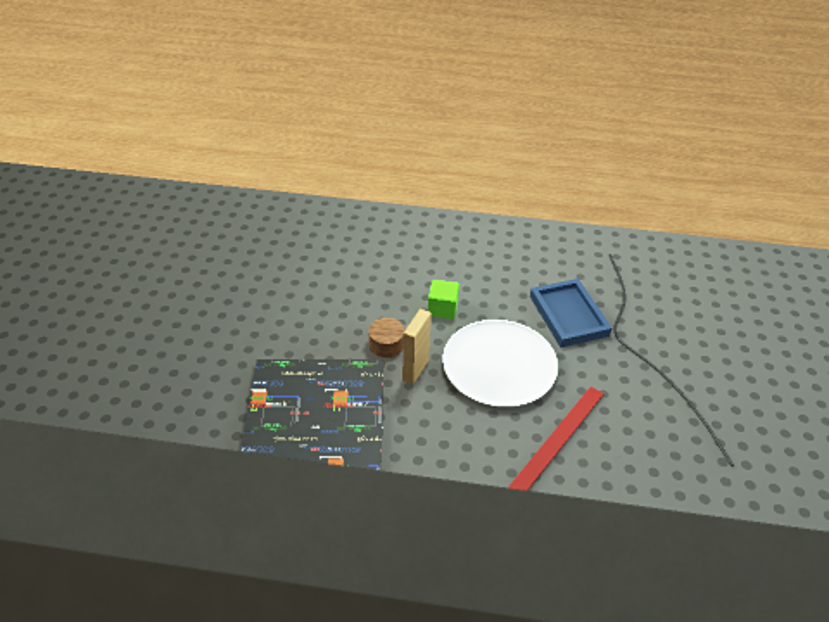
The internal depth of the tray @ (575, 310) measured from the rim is 0.3 inches.
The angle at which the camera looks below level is 45 degrees.
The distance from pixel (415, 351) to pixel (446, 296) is 4.6 inches.
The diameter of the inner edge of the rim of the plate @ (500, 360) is 5.1 inches.
